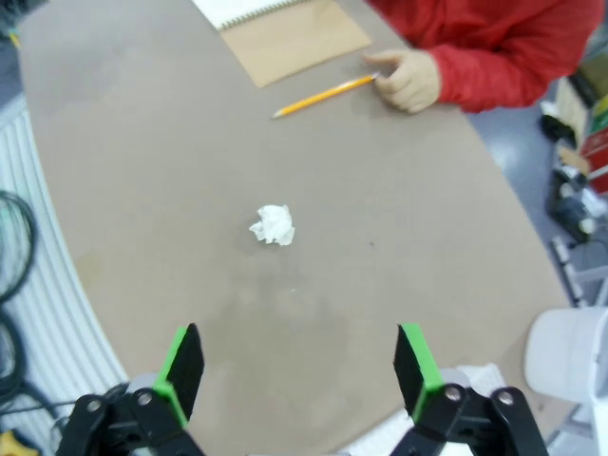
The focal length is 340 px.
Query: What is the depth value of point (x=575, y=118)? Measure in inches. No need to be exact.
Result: 64 in
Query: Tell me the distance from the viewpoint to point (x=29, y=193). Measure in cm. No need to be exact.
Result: 50 cm
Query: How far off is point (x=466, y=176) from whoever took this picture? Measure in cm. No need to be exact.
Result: 46 cm
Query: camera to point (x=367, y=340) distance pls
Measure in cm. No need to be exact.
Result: 40 cm
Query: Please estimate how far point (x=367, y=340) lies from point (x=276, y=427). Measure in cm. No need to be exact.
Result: 15 cm
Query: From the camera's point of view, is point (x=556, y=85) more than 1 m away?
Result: yep
